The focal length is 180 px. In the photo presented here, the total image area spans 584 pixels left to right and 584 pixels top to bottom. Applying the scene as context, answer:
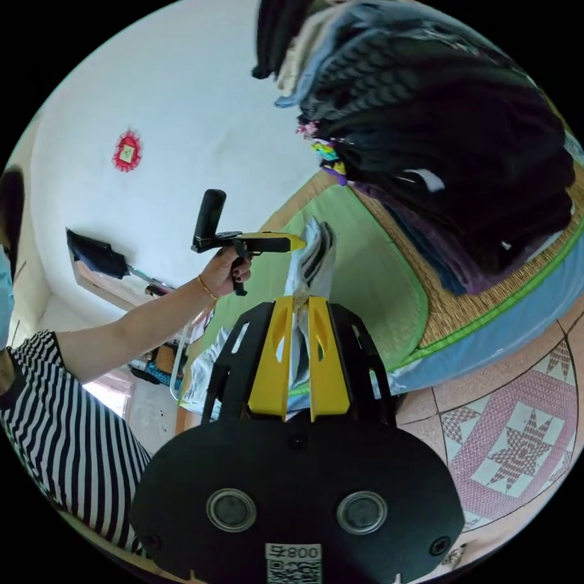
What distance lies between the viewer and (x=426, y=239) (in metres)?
0.33

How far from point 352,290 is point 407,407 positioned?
2.804ft

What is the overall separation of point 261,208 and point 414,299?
127.2cm

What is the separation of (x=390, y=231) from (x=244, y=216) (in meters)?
1.18

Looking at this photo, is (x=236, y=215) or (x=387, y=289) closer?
(x=387, y=289)

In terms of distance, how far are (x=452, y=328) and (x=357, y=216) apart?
497mm

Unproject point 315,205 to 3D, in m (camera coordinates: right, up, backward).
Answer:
(0.117, 0.451, -0.889)

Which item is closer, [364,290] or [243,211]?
[364,290]

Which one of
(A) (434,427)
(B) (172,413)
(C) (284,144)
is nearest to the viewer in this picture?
(A) (434,427)

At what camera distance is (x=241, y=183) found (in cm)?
114.7

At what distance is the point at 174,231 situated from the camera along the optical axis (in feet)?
4.58

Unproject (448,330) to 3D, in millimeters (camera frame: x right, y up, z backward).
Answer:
(285, -67, -251)

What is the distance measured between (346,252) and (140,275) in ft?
7.63

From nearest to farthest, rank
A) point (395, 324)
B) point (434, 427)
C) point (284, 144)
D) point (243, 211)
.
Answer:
point (395, 324), point (434, 427), point (284, 144), point (243, 211)

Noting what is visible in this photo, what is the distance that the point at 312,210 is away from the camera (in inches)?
35.02

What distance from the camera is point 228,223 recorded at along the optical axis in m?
1.39

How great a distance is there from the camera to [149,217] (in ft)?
4.11

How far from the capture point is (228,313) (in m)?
1.19

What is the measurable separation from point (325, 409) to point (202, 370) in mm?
1223

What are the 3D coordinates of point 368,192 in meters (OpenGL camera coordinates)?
(0.235, 0.313, -0.492)

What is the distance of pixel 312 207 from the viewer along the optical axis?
2.962 feet

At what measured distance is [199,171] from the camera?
103.9 centimetres

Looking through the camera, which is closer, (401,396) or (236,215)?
(401,396)
